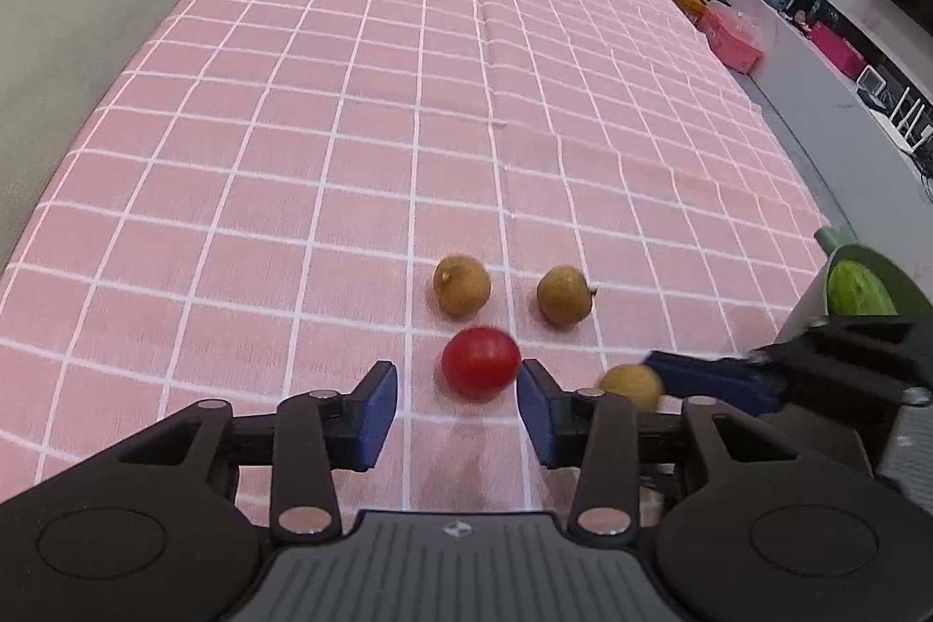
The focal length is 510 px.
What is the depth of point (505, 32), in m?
0.410
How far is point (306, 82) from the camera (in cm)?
29.9
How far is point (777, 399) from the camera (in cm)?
13.7
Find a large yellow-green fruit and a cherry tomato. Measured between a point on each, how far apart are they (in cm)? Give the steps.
Large yellow-green fruit: at (857, 292), depth ≈ 16.9 cm
Cherry tomato: at (482, 357), depth ≈ 19.3 cm
Difference across the image ≈ 16.3 cm
Depth difference = 19.3 − 16.9 = 2.4 cm
Straight-line distance = √(difference across the image² + depth difference²) = √(16.3² + 2.4²) = 16.5 cm
